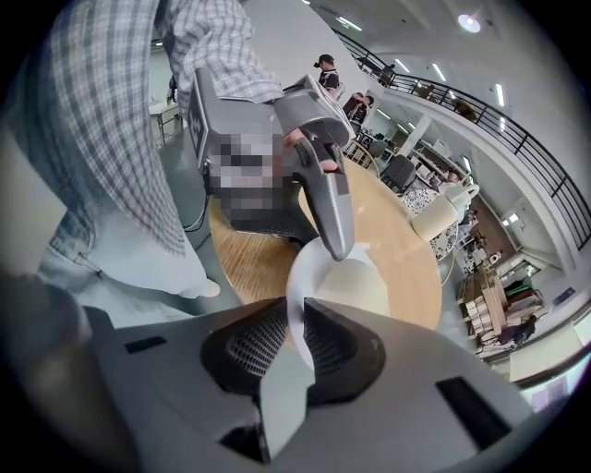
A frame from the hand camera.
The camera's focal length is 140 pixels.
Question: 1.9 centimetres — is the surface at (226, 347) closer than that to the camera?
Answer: nope

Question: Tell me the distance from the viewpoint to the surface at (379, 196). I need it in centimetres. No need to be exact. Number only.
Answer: 36

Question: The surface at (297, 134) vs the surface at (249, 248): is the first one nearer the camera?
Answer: yep

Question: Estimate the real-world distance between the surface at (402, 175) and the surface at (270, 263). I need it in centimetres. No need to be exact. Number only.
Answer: 232

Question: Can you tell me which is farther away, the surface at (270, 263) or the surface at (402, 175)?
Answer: surface at (402, 175)

